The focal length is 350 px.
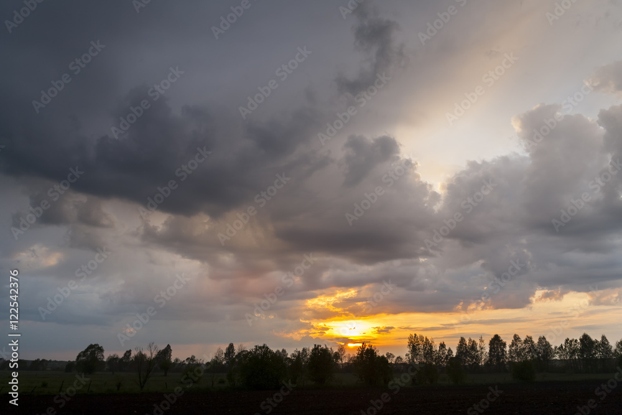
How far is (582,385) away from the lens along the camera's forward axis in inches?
2692

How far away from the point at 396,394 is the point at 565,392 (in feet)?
78.3

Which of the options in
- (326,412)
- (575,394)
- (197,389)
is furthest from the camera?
(197,389)

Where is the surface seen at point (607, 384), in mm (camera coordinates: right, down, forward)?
(56603, 33855, 66188)

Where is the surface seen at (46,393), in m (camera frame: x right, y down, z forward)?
(-36.40, 25.64, 47.78)

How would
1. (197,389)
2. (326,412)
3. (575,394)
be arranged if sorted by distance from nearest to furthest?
(326,412), (575,394), (197,389)

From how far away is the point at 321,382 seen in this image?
79.2 meters

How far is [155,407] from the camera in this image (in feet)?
108

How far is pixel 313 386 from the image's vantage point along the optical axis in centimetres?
7719

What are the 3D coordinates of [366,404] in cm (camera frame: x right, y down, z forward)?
(586, 2075, 3647)

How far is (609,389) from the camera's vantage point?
172 feet

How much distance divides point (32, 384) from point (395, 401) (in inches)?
2678

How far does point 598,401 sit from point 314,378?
56.2 m

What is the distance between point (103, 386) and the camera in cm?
6078

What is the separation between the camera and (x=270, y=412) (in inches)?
1185

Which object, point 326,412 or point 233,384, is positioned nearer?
point 326,412

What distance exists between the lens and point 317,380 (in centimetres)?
7950

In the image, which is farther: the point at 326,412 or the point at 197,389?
the point at 197,389

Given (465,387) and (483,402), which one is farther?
(465,387)

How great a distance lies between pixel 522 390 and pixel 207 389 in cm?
5384

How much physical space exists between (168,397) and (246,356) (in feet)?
87.7

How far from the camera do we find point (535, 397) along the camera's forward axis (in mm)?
42000

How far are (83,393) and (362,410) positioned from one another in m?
40.8
